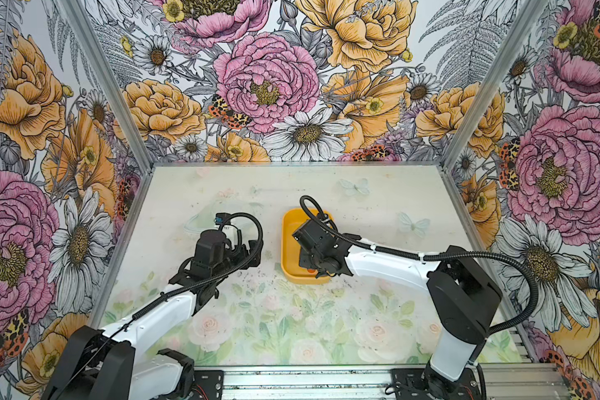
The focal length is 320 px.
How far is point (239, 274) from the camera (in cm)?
94.8
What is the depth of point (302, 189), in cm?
115.9
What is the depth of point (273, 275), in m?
0.940
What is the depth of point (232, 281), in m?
0.935
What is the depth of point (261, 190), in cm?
116.1
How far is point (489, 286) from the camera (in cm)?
50.4
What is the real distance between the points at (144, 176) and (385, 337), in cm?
103.7
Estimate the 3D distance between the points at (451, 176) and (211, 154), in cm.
96.5
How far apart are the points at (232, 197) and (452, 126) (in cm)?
84.2
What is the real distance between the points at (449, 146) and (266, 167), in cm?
71.7
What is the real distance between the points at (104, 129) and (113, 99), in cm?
10.4
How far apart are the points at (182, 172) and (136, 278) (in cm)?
45.5
